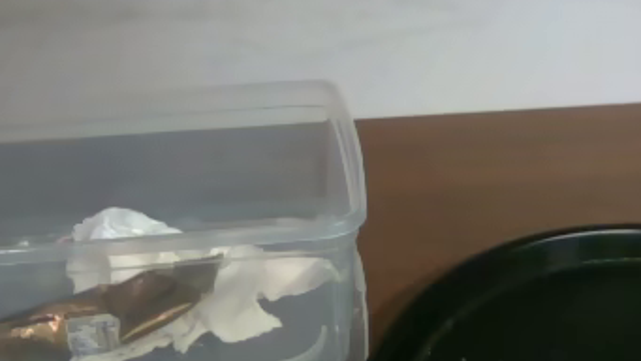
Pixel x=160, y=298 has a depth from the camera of 12.4 in.
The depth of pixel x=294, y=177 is 18.1 in.
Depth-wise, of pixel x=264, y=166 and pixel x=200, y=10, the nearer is pixel x=264, y=166.
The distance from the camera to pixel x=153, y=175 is 18.2 in.
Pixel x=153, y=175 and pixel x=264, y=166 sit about 3.3 in from each other.
